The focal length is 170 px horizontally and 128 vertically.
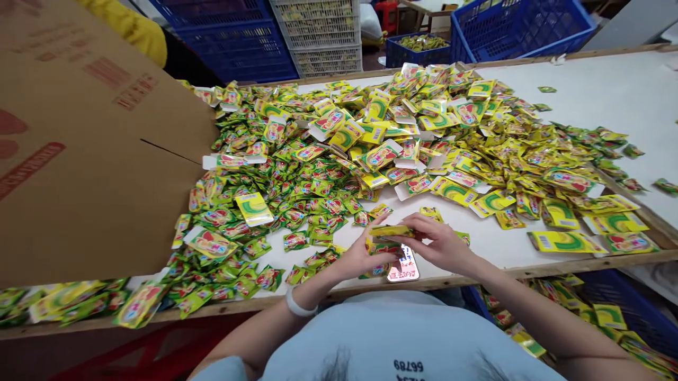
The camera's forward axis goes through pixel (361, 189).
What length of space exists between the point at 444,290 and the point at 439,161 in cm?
45.3

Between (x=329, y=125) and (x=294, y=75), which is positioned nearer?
(x=329, y=125)

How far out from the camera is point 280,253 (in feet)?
1.358

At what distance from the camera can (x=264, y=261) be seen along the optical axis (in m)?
0.407

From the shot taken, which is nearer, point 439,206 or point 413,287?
point 413,287

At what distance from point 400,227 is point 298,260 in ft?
0.982

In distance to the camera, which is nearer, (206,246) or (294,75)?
(206,246)

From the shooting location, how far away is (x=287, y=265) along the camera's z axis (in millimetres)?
395

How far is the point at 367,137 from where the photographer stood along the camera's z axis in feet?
1.376

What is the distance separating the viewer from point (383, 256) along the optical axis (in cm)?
24.6

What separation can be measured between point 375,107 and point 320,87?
54.5 cm

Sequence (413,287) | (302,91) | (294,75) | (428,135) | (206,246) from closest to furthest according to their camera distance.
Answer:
(413,287) < (206,246) < (428,135) < (302,91) < (294,75)

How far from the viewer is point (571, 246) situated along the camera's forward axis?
1.215 feet

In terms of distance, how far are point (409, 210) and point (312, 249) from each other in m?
0.278

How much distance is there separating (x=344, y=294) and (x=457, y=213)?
36.3 cm

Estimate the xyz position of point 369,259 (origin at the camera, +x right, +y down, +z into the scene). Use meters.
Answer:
(0.011, 0.135, 0.244)

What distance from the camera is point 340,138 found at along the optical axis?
0.440 m

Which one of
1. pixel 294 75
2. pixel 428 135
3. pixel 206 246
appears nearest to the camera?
pixel 206 246

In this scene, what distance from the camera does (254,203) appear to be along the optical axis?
1.444 feet

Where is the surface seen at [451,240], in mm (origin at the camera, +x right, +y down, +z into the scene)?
(117, 89, 221)

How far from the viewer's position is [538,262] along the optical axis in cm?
38.6

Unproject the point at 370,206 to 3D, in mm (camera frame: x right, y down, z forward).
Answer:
(23, 65, 463)

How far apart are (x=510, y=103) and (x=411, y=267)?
829 mm
